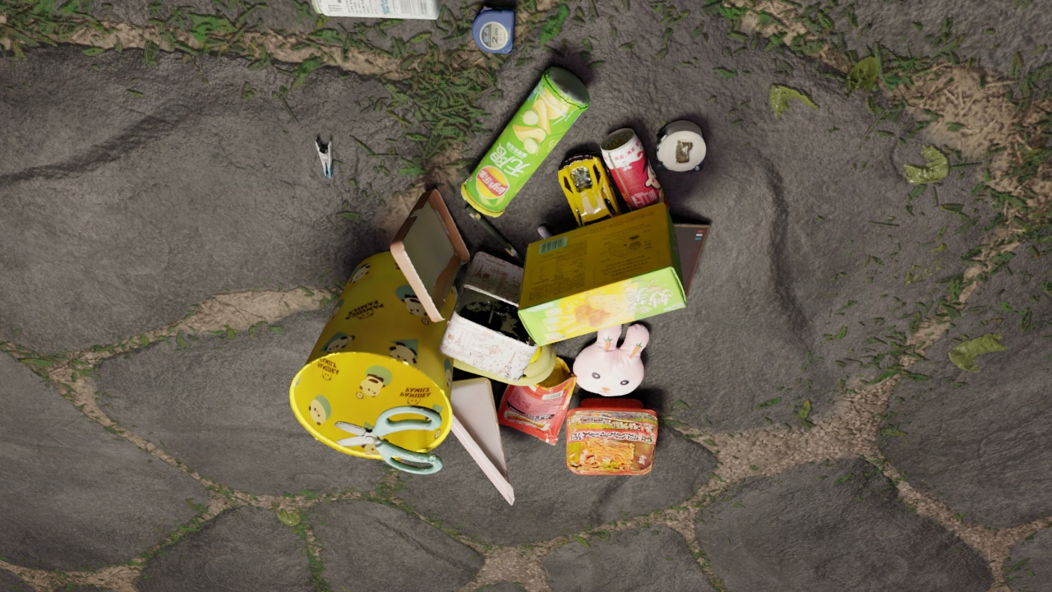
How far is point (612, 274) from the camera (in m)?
0.979
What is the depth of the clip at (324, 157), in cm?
107.1
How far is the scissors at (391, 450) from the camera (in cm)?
107.0
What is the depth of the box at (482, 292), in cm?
109.0
